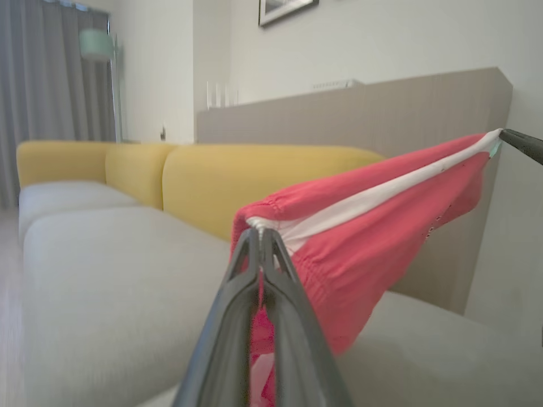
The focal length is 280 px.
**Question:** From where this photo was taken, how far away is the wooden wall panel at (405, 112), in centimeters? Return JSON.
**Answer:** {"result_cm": 86.2}

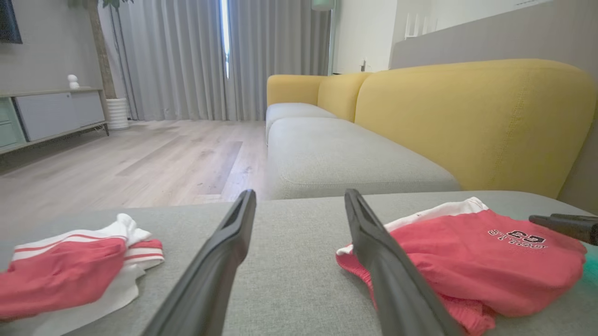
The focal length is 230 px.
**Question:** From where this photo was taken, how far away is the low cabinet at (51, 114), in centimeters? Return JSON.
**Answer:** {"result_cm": 171.6}

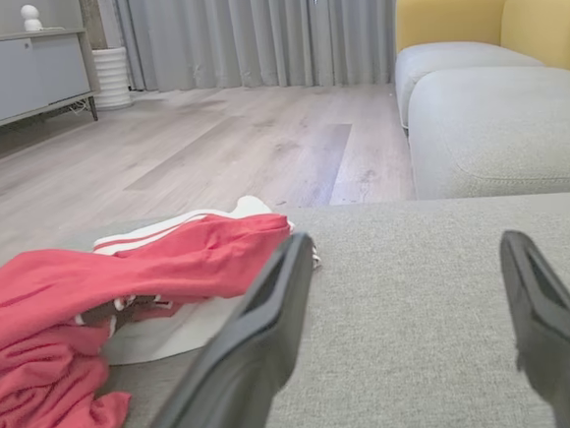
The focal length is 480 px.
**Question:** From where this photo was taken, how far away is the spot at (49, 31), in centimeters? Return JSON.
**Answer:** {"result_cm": 264.8}

